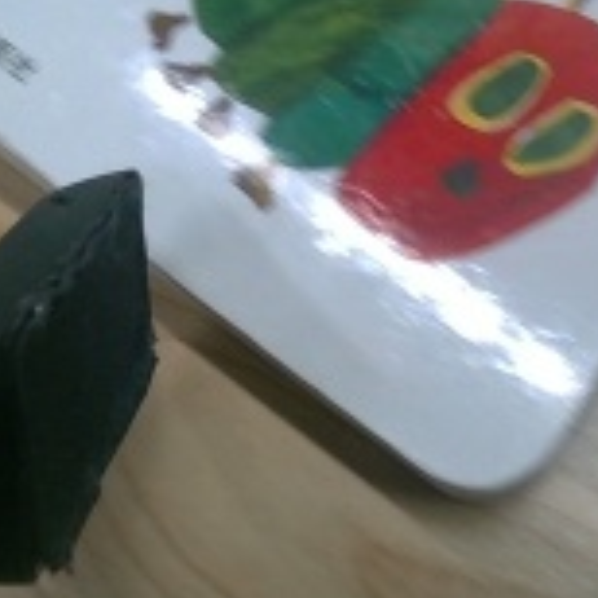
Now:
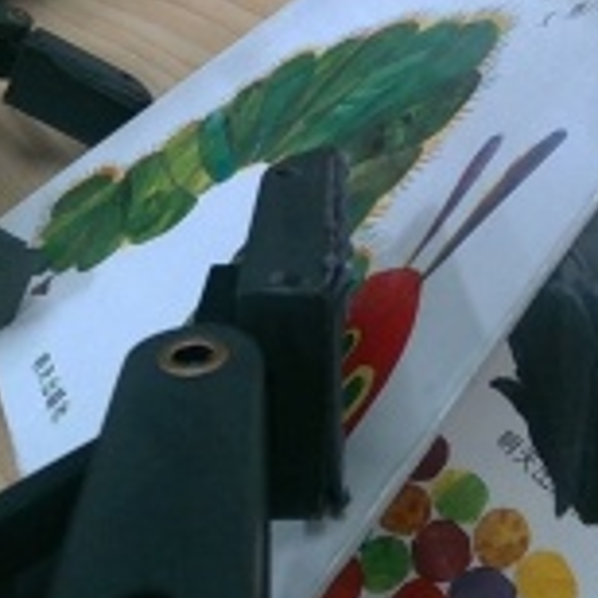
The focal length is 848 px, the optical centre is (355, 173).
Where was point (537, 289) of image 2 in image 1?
moved
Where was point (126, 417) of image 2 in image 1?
on the gripper
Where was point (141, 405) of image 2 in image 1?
on the gripper
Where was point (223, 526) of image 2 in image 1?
on the gripper
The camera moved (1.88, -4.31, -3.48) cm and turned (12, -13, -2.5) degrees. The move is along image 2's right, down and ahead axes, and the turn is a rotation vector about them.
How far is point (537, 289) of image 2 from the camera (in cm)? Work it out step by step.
In image 1: it moved, so can't triangulate
Estimated depth ~ 8.3 cm
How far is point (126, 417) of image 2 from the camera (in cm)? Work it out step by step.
In image 1: it moves with the camera, so can't triangulate
Estimated depth ~ 6.4 cm
